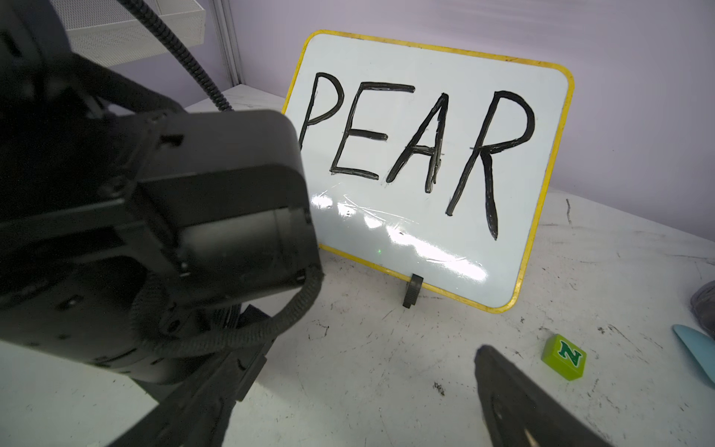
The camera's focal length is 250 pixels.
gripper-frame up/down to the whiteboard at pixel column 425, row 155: Up: 1.3 cm
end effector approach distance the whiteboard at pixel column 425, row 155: 25.2 cm
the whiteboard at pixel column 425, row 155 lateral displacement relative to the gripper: Right: 8.9 cm
